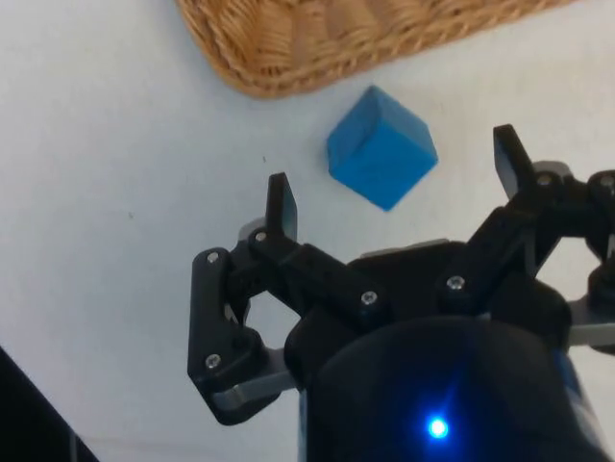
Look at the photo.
Of point (35, 344) and point (226, 183), the more remote from the camera is point (35, 344).
The z-distance from the camera to point (130, 77) is 0.376 m.
The distance from point (130, 77) to point (226, 183) is 0.096 m.
The range from the camera to point (145, 218) is 0.444 m.
Comparing how far point (190, 386) and point (19, 158) are from the camera, the farther is point (190, 386).
